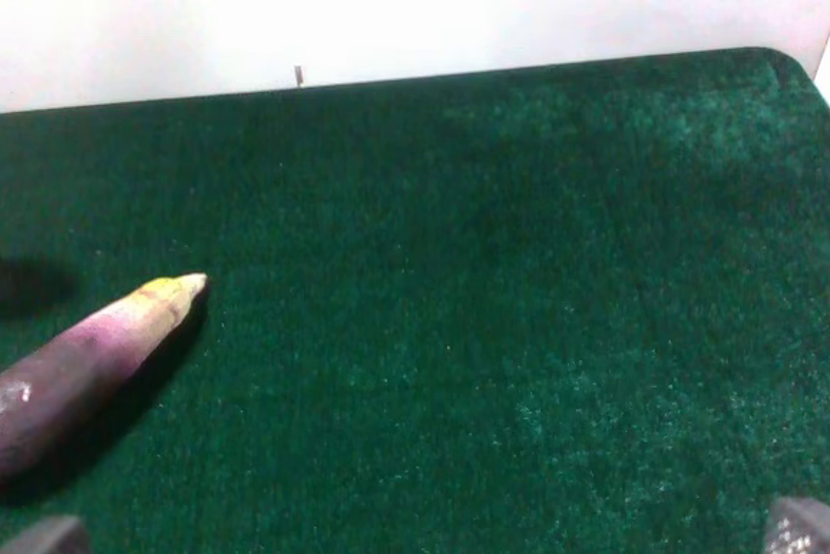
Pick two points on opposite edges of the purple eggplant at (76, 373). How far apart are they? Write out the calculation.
True span ≈ 4.4 cm
Opposite edges: (52, 339), (101, 408)
Span in pixels = √((101 - 52)² + (408 - 339)²) = 85 px
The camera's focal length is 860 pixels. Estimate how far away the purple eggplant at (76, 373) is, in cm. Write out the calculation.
Distance = focal length · true span / span in pixels = 860 · 4.4 / 85 = 44.5 cm
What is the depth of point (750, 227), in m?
0.545
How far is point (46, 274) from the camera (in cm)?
54.8
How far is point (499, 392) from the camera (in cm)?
46.9
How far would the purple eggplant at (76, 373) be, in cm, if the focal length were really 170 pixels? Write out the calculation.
Distance = focal length · true span / span in pixels = 170 · 4.4 / 85 = 8.8 cm
